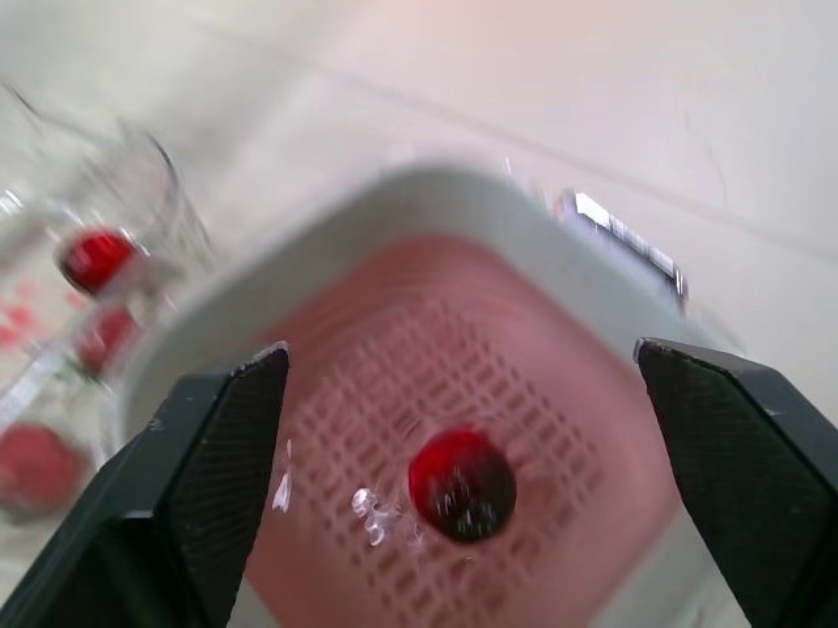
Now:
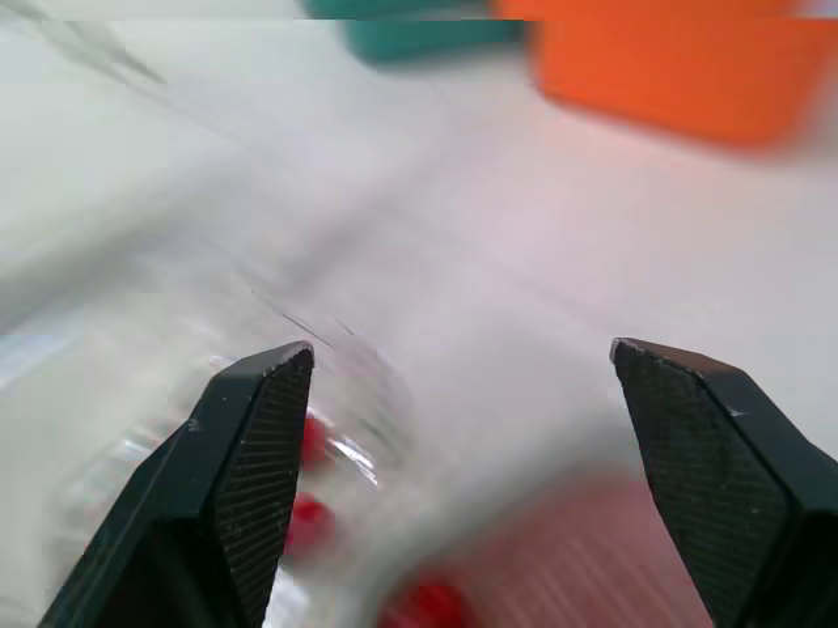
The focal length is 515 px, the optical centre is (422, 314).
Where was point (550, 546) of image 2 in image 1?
[380, 322]
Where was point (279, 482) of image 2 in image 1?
on the gripper
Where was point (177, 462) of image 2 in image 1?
on the gripper
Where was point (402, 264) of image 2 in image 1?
[236, 92]
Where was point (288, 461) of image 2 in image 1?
on the gripper
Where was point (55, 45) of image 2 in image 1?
out of view
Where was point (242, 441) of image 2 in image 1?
on the gripper
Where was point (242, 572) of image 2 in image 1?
on the gripper
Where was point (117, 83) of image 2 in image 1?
out of view
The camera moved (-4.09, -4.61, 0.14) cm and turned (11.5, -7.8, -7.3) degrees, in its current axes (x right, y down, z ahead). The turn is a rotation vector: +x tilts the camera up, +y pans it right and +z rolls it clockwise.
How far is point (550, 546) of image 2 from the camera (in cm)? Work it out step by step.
In image 1: (380, 322)
Lens distortion: small
Without the rotation = (380, 322) rotated by (-11.5, 7.8, 7.3) degrees = (443, 426)
Parallax in y = 426 - 546 = -120 px
Pixels from centre = 426 - 314 = 112 px
Depth = (focal length × move down - pixels from centre × move ahead) / parallax = (515 × (-4.61) - 112 × 0.14) / (-120) = (-2374.15 - 15.68) / (-120) = -2389.83 / (-120) = 19.9 cm
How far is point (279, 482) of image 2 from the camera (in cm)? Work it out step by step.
In image 1: it moves with the camera, so can't triangulate
Depth ≈ 8.0 cm
